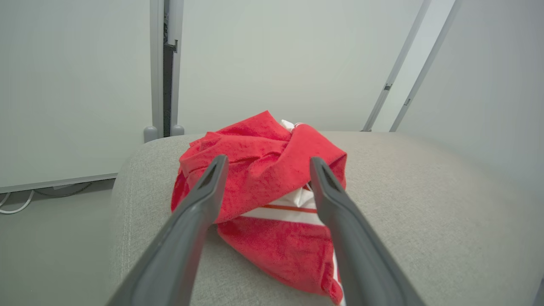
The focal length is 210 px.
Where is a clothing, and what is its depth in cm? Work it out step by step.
Pixel: (255, 140)
Edges: (243, 255), (322, 135)
Size in the image = √((322 - 243)² + (255 - 135)²) = 144 px
Physical size ≈ 12.6 cm
Depth = focal length · physical size / size in the image = 210 · 12.6 / 144 = 18.4 cm
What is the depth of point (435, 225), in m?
0.298
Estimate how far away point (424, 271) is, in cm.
22.6
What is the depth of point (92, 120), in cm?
54.5
